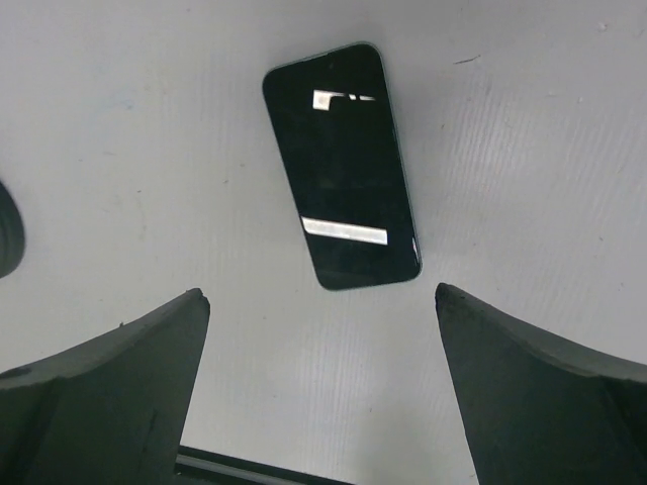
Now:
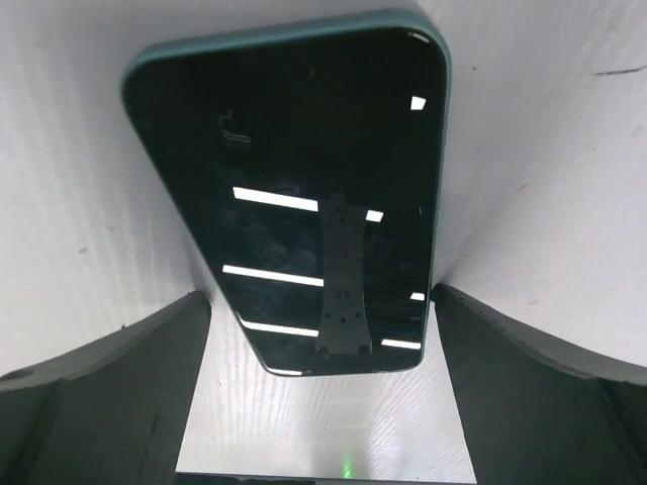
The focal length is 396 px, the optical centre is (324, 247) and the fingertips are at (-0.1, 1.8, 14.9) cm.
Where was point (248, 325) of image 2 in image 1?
[309, 231]
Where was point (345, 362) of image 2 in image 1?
[366, 272]
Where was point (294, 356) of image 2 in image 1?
[336, 262]
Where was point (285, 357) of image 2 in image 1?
[331, 264]
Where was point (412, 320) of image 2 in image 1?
[404, 222]
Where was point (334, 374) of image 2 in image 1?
[357, 286]
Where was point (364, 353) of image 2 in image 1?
[379, 259]
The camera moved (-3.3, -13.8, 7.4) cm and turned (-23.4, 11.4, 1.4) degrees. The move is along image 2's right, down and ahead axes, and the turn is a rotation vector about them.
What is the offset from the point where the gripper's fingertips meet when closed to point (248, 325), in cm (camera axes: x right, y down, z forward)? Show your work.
Match in image 1: (309, 231)
Lens distortion: small
Corrected for the turn = (309, 231) rotated by (23.4, -11.4, -1.4) degrees = (218, 54)
Parallax in y = 54 - 325 = -271 px
Pixels from centre = 54 - 247 = -193 px
Depth = (focal length × move down - pixels from centre × move ahead) / parallax = (396 × (-13.8) - (-193) × 7.4) / (-271) = (-5464.8 - (-1428.2)) / (-271) = -4036.6 / (-271) = 14.9 cm
Right of the camera = (x - centre x) × depth / focal length = (248 - 324) × 14.9 / 396 = -2.9 cm
Down from the camera = (y - centre y) × depth / focal length = (325 - 247) × 14.9 / 396 = 2.9 cm
Offset = (right, down, depth) - fingertips = (-2.9, 2.9, 14.9) - (-0.1, 1.8, 14.9) = (-2.8, 1.1, 0.0) cm
Between the fingers? maybe
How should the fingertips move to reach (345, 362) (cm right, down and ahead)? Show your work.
Match in image 1: (366, 272)
Lens distortion: small
Corrected for the turn = (366, 272) rotated by (23.4, -11.4, -1.4) degrees = (284, 104)
Parallax in y = 104 - 362 = -258 px
Pixels from centre = 104 - 247 = -143 px
Depth = (focal length × move down - pixels from centre × move ahead) / parallax = (396 × (-13.8) - (-143) × 7.4) / (-258) = (-5464.8 - (-1058.2)) / (-258) = -4406.6 / (-258) = 17.1 cm
Right of the camera = (x - centre x) × depth / focal length = (345 - 324) × 17.1 / 396 = 0.9 cm
Down from the camera = (y - centre y) × depth / focal length = (362 - 247) × 17.1 / 396 = 5.0 cm
Offset = (right, down, depth) - fingertips = (0.9, 5.0, 17.1) - (-0.1, 1.8, 14.9) = (1.0, 3.2, 2.2) cm
Between the fingers? no
